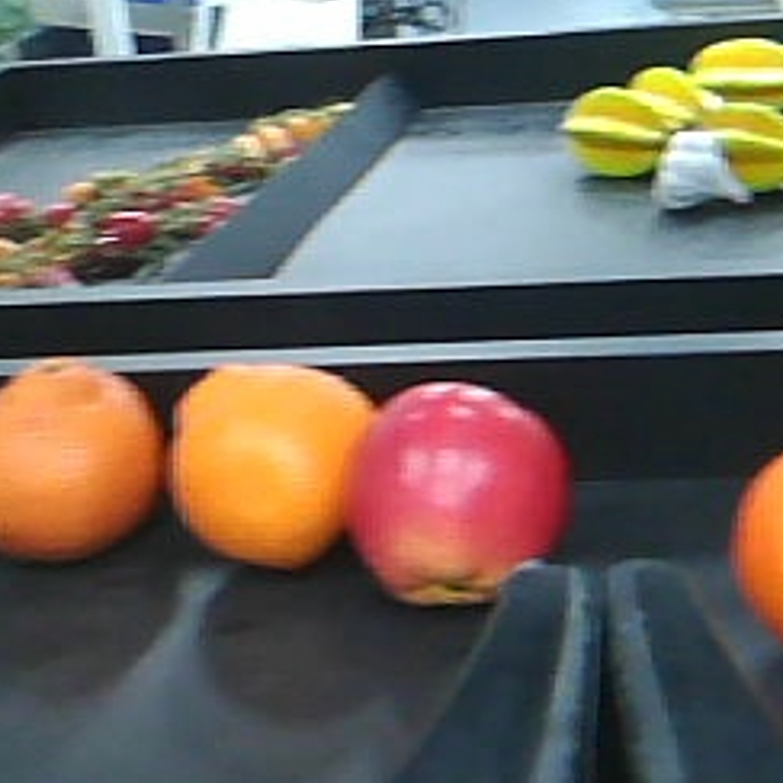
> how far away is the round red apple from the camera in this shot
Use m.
0.655 meters.
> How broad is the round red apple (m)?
0.092 meters.
